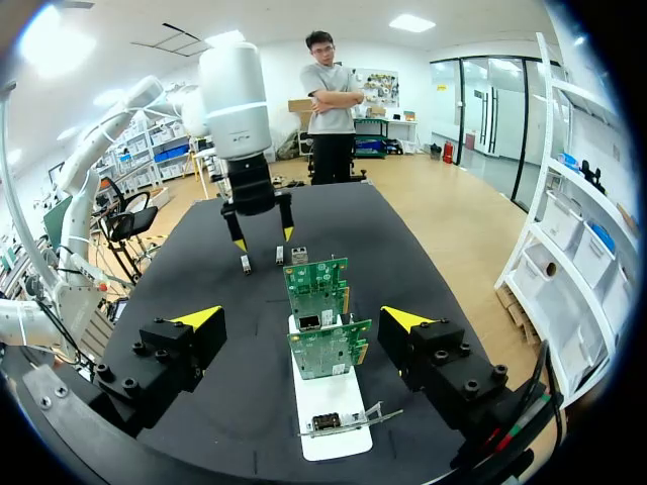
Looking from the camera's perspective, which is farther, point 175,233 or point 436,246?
point 436,246

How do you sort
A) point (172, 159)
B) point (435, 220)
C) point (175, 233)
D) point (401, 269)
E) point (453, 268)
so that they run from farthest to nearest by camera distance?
point (172, 159), point (435, 220), point (453, 268), point (175, 233), point (401, 269)

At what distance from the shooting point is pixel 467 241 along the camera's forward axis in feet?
5.018

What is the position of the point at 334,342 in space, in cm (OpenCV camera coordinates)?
(2.0, 8.7, 15.9)

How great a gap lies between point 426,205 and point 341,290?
2.266 metres

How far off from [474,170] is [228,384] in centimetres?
459.3

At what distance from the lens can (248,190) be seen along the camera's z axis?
0.329m

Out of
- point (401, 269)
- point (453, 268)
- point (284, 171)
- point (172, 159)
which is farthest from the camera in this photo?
point (172, 159)

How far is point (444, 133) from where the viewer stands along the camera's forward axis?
3662 mm

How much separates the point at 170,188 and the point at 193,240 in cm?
384.7

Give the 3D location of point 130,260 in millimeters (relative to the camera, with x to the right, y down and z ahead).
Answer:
(-1379, 191, 1208)

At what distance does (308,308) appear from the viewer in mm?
246

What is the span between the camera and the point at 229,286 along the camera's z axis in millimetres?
383

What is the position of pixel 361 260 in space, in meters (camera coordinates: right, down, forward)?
(0.103, 0.050, 0.419)

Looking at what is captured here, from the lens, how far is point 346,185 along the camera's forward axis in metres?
0.724

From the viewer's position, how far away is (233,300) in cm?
35.5

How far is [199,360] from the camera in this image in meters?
0.070

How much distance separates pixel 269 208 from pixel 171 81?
469.5cm

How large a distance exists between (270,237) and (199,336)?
0.440 metres

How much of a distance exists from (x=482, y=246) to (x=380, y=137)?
2.858 meters

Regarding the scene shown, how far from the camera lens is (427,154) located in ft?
12.854

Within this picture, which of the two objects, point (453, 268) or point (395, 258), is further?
point (453, 268)
